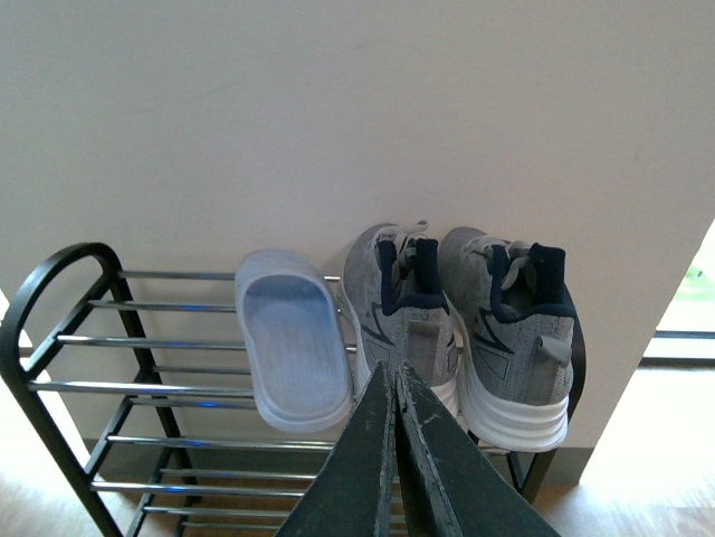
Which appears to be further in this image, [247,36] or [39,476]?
[39,476]

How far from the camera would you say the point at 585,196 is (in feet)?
1.68

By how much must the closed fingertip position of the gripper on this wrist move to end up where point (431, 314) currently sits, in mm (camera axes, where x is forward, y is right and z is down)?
(193, 41, 4)

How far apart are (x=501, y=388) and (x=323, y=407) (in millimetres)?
140

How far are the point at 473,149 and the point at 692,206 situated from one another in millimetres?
278

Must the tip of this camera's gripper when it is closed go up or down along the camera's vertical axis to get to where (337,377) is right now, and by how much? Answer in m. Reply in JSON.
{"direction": "down", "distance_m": 0.067}

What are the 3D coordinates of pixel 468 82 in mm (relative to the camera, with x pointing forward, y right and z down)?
(445, 111, -193)

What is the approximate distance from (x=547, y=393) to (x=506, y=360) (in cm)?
3.5

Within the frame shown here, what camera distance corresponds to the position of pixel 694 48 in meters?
0.43

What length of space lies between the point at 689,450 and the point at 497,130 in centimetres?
98.1

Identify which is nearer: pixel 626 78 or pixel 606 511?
pixel 626 78

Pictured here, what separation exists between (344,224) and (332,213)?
0.79 inches

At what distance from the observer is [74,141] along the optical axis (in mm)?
482

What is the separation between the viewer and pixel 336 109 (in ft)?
1.51

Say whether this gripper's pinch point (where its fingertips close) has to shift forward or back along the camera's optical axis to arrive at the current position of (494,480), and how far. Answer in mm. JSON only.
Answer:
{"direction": "back", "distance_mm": 36}

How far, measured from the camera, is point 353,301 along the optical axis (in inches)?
16.91

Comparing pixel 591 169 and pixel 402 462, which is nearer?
pixel 402 462

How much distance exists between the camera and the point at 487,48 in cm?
42.9

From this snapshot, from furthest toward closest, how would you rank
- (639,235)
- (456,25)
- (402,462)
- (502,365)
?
(639,235) > (456,25) > (502,365) > (402,462)

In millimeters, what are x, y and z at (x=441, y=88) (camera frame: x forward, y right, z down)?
(449, 85, -187)

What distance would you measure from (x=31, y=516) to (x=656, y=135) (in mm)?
1174

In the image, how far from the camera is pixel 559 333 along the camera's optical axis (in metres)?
0.28

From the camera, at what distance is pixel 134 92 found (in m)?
0.46

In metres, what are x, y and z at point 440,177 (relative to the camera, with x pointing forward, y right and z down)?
(0.499, 0.093, -0.108)

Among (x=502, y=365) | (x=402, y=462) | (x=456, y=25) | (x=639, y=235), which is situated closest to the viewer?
(x=402, y=462)

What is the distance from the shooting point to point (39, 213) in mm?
527

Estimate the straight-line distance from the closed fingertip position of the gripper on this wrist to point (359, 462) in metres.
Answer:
0.03
